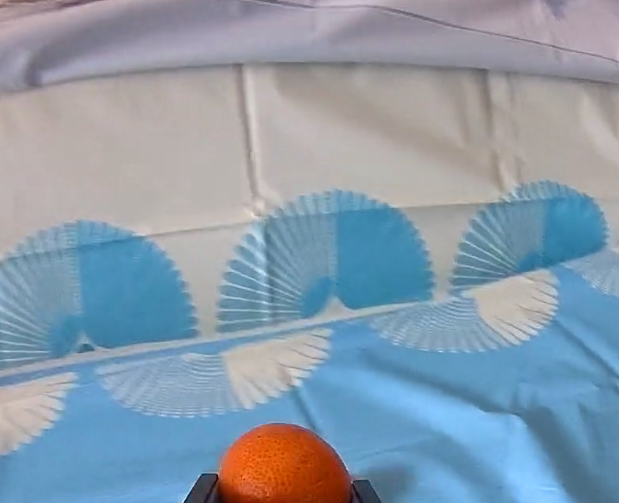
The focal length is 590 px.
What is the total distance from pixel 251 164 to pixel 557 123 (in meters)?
0.421

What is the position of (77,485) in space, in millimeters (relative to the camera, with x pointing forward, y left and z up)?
(460, 204, -200)

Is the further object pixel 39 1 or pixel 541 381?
pixel 39 1

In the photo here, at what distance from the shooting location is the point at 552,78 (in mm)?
749

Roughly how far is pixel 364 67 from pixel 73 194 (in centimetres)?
36.5

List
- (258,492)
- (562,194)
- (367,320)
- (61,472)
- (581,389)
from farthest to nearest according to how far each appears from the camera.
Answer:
(562,194) > (367,320) > (581,389) > (61,472) > (258,492)

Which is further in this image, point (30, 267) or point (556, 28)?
point (556, 28)

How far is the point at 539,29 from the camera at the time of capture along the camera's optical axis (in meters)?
0.728

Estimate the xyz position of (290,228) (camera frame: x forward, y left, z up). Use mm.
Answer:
(683, 22, 27)

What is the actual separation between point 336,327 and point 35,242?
0.356 metres

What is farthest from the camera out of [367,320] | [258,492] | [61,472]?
[367,320]

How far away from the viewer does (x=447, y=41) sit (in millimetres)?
694

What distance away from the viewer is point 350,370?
594 mm

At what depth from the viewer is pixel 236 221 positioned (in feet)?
2.192

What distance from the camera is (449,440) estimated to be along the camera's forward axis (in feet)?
1.550

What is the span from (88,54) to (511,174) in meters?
0.533

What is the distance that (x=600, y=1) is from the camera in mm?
761

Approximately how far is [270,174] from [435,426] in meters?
0.337

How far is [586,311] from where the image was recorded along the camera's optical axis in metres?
0.654

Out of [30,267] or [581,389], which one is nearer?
[581,389]

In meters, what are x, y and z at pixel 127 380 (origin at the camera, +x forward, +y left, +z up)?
(0.613, 0.198, -0.137)

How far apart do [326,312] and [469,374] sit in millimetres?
203

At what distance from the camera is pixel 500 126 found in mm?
739
